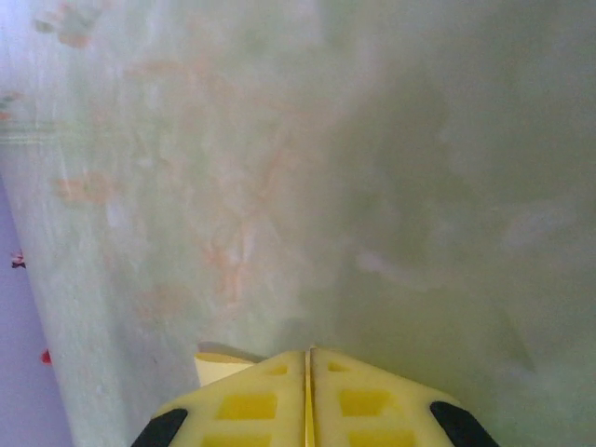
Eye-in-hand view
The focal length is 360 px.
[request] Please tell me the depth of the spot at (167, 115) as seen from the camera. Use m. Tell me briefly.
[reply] I'd estimate 0.143 m.
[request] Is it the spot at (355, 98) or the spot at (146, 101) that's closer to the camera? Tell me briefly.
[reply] The spot at (355, 98) is the nearer one.
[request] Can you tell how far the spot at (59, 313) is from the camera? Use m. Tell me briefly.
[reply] The spot at (59, 313) sits about 0.424 m away.
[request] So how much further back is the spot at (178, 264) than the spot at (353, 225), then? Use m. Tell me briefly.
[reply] 0.074 m.
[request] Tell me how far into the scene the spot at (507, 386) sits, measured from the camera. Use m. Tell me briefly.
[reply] I'd estimate 0.068 m.
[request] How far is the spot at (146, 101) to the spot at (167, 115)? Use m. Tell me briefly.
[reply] My estimate is 0.019 m.
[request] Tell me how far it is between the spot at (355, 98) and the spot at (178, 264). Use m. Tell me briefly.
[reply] Close to 0.115 m.
